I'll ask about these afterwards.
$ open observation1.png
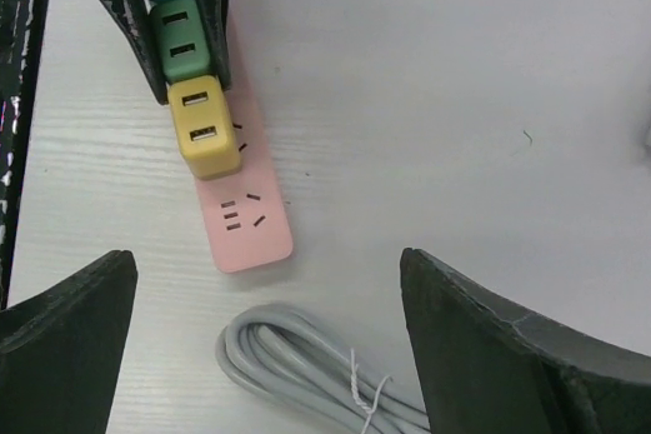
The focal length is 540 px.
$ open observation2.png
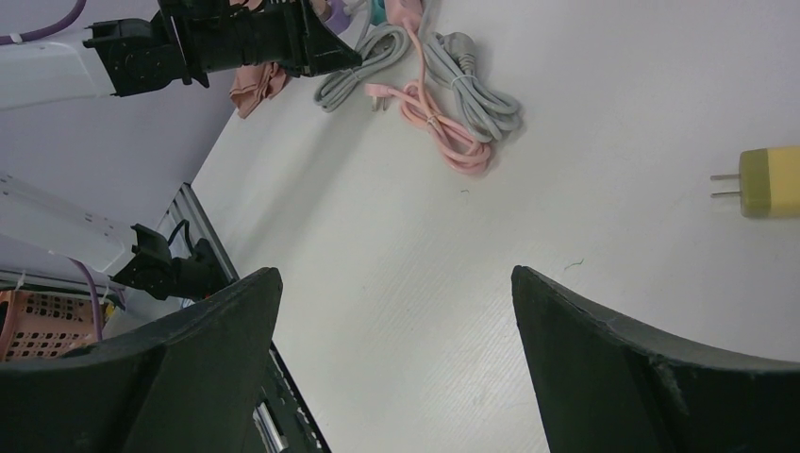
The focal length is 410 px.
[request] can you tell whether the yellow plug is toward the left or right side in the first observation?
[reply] left
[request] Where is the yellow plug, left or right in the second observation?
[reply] right
